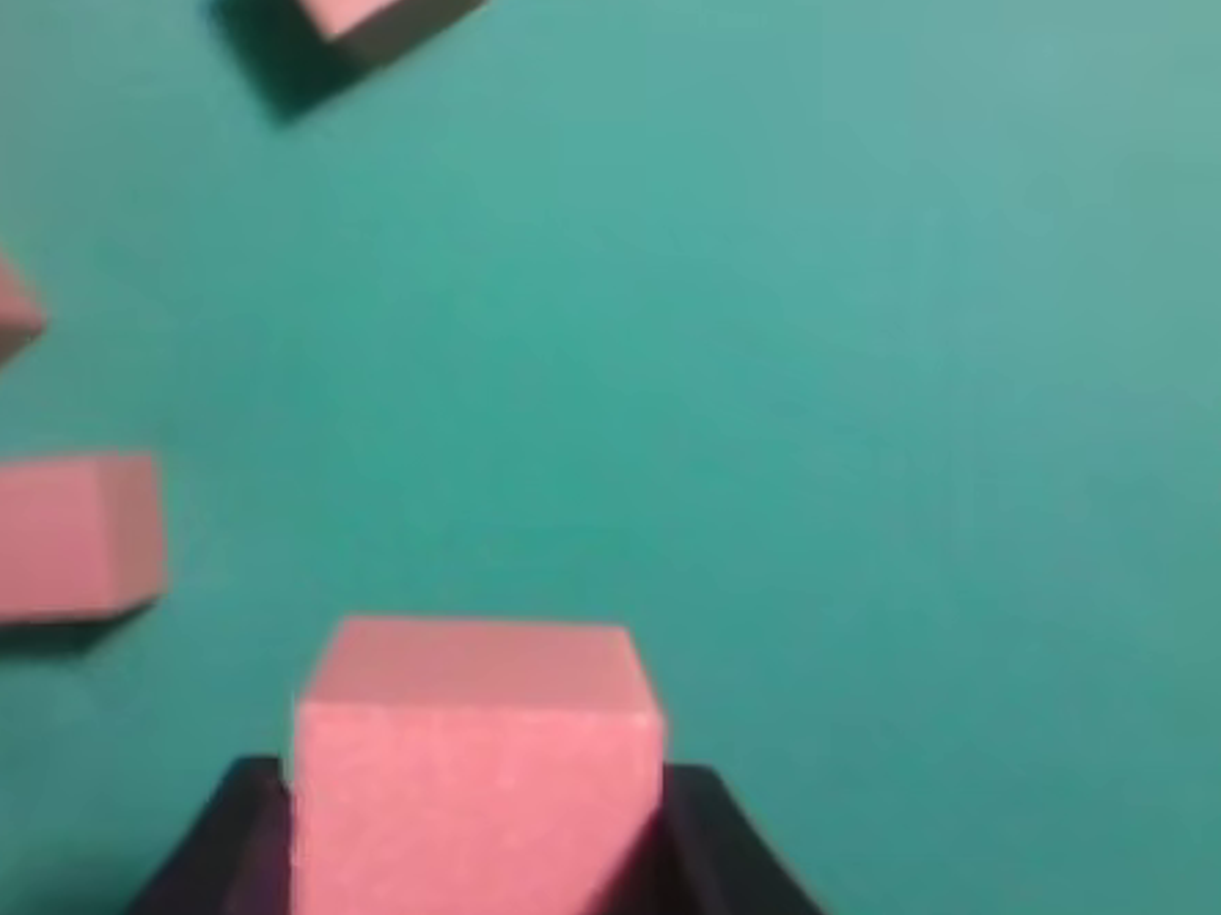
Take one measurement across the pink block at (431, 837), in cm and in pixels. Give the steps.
Real size ≈ 2.7 cm
Edges: (299, 835), (645, 842)
Apparent size = sqrt((645 - 299)^2 + (842 - 835)^2) = 346 px
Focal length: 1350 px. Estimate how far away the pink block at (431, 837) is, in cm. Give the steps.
Distance = focal length * real size / apparent size = 1350 * 2.7 / 346 = 10.5 cm
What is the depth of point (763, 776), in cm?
27.0
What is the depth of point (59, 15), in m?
0.276
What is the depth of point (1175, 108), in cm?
25.0
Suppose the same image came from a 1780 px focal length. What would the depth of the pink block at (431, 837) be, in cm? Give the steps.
Distance = focal length * real size / apparent size = 1780 * 2.7 / 346 = 13.9 cm
